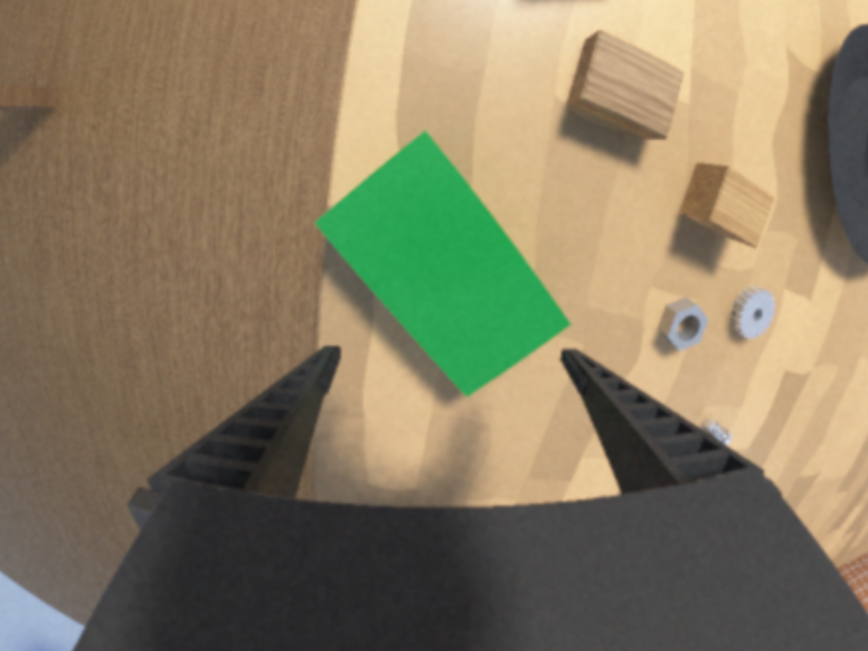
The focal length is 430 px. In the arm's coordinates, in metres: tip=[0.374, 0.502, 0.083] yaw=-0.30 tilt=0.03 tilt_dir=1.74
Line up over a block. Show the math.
Block: pixel (443, 266)
Going straight down, the gripper lands at: (447, 299)
Offset right in the picture ≈ -0.003 m
Offset up in the picture ≈ 0.015 m
Picture right, in the arm's axes = (cos(yaw), sin(yaw)) = (cos(-0.30), sin(-0.30)) = (0.955, -0.296)
Picture up, in the arm's axes = (-sin(yaw), cos(yaw)) = (0.296, 0.955)
Move = offset right × picture right + offset up × picture up = -0.003 × (0.955, -0.296) + 0.015 × (0.296, 0.955) = (0.002, 0.015) m
Goal = tip + move = (0.374, 0.502) + (0.002, 0.015) = (0.376, 0.517) m
Distance to move = √(0.002² + 0.015²) = 0.015 m
Already lined up (within 0.02 m)? 0.015 < 0.02, so yes
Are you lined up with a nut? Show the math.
Nut: pixel (691, 326)
Going straight down, the gripper lands at: (447, 299)
Offset right in the picture ≈ 0.151 m
Offset up in the picture ≈ -0.025 m
Picture right, in the arm's axes = (cos(yaw), sin(yaw)) = (cos(-0.30), sin(-0.30)) = (0.955, -0.296)
Picture up, in the arm's axes = (-sin(yaw), cos(yaw)) = (0.296, 0.955)
Move = offset right × picture right + offset up × picture up = 0.151 × (0.955, -0.296) + (-0.025) × (0.296, 0.955) = (0.137, -0.069) m
Goal = tip + move = (0.374, 0.502) + (0.137, -0.069) = (0.511, 0.433) m
Distance to move = √(0.137² + (-0.069)²) = 0.153 m
Lined up (within 0.02 m)? 0.153 ≥ 0.02, so no
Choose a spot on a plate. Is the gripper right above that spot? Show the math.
Plate: pixel (865, 168)
Going straight down, the gripper lands at: (447, 299)
Offset right in the picture ≈ 0.313 m
Offset up in the picture ≈ 0.095 m
Picture right, in the arm's axes = (cos(yaw), sin(yaw)) = (cos(-0.30), sin(-0.30)) = (0.955, -0.296)
Picture up, in the arm's axes = (-sin(yaw), cos(yaw)) = (0.296, 0.955)
Move = offset right × picture right + offset up × picture up = 0.313 × (0.955, -0.296) + 0.095 × (0.296, 0.955) = (0.327, -0.002) m
Goal = tip + move = (0.374, 0.502) + (0.327, -0.002) = (0.701, 0.500) m
Distance to move = √(0.327² + (-0.002)²) = 0.327 m
Lined up (within 0.02 m)? 0.327 ≥ 0.02, so no
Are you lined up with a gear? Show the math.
Gear: pixel (753, 312)
Going straight down, the gripper lands at: (447, 299)
Offset right in the picture ≈ 0.197 m
Offset up in the picture ≈ -0.014 m
Picture right, in the arm's axes = (cos(yaw), sin(yaw)) = (cos(-0.30), sin(-0.30)) = (0.955, -0.296)
Picture up, in the arm's axes = (-sin(yaw), cos(yaw)) = (0.296, 0.955)
Move = offset right × picture right + offset up × picture up = 0.197 × (0.955, -0.296) + (-0.014) × (0.296, 0.955) = (0.184, -0.072) m
Goal = tip + move = (0.374, 0.502) + (0.184, -0.072) = (0.558, 0.430) m
Distance to move = √(0.184² + (-0.072)²) = 0.198 m
Lined up (within 0.02 m)? 0.198 ≥ 0.02, so no
